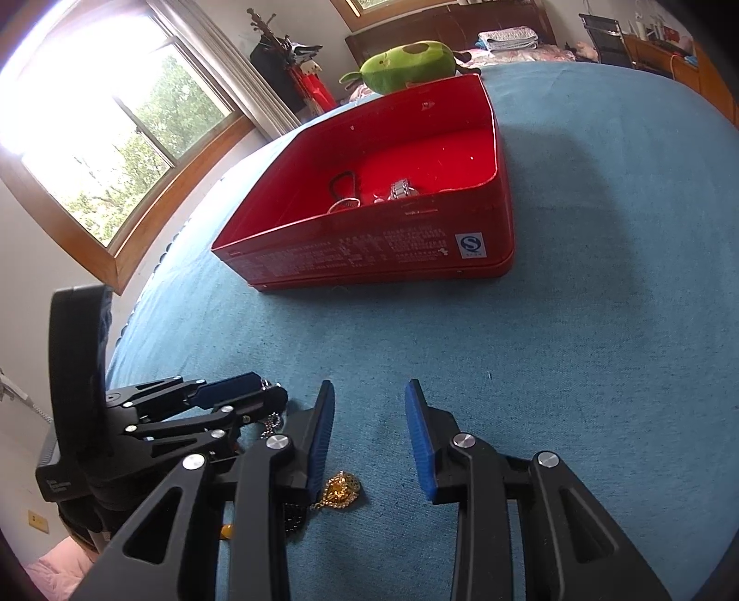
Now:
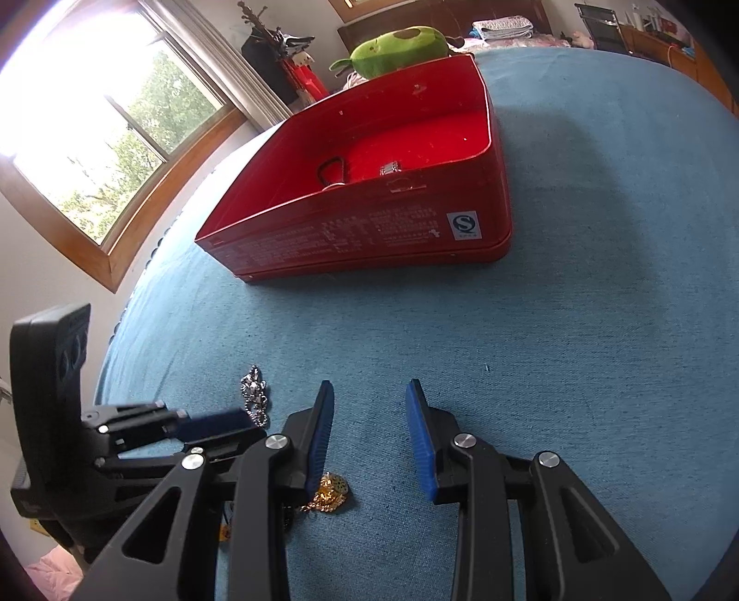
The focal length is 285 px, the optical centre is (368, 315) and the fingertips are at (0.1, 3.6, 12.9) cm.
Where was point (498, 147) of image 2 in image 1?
[503, 168]
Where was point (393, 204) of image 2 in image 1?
[406, 225]
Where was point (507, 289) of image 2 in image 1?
[508, 303]
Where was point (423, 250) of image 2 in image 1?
[432, 266]
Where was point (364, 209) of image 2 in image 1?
[379, 228]
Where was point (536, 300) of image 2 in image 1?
[535, 314]
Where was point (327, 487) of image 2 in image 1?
[341, 485]
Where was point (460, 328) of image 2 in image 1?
[465, 339]
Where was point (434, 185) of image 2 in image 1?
[444, 209]
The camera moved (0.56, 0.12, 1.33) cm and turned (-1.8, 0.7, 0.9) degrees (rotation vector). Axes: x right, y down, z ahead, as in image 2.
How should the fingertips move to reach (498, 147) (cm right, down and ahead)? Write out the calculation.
Match in image 1: (503, 168)
Lens distortion: too large to triangulate
Estimated depth ≈ 11.4 cm
Right of the camera ≈ 6.5 cm
Down from the camera ≈ -8.4 cm
Offset = (right, down, depth) - fingertips = (6.5, -8.4, 11.4) - (0.1, 3.6, 12.9) = (6.4, -12.0, -1.5) cm
If I closed now, would that point be between the fingertips? no
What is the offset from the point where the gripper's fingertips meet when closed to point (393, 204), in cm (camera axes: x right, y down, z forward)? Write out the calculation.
Match in image 1: (406, 225)
Lens distortion: too large to triangulate
Estimated depth ≈ 13.3 cm
Right of the camera ≈ 1.2 cm
Down from the camera ≈ -5.5 cm
Offset = (right, down, depth) - fingertips = (1.2, -5.5, 13.3) - (0.1, 3.6, 12.9) = (1.1, -9.1, 0.4) cm
If I closed now, would that point be between the fingertips? no
